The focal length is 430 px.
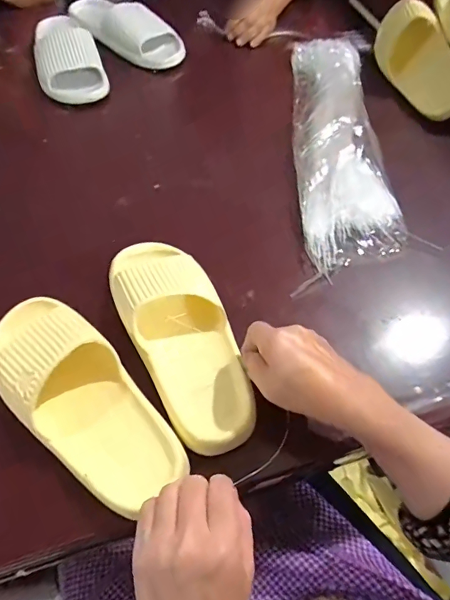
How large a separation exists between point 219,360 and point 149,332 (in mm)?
76

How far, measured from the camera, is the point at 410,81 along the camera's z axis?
713 mm

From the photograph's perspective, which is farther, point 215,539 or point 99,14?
point 99,14

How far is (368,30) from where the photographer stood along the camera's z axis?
84.2 cm

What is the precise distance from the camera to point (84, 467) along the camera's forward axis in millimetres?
374

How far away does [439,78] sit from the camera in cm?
67.2

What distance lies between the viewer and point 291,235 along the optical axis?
0.557 meters

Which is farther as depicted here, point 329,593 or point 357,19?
point 357,19

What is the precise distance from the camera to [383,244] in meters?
0.552

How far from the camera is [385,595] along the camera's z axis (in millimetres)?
460

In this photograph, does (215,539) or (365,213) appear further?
(365,213)

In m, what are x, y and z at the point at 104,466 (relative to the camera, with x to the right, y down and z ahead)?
(-0.107, 0.147, 0.377)

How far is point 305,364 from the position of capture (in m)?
0.357

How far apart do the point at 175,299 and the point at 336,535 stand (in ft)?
1.213

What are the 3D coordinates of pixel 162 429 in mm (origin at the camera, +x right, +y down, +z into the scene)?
(-59, 121, 398)

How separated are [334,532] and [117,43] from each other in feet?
2.785

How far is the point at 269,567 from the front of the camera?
519mm

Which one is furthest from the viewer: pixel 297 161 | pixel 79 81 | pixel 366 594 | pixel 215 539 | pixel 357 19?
pixel 357 19

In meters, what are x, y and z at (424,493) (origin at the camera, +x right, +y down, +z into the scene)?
(0.158, 0.153, 0.338)

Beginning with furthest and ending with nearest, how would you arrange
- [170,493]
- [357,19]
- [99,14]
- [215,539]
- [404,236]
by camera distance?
1. [357,19]
2. [99,14]
3. [404,236]
4. [170,493]
5. [215,539]

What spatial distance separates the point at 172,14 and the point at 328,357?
1.073 meters

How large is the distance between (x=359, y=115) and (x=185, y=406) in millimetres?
529

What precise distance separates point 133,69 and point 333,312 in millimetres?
565
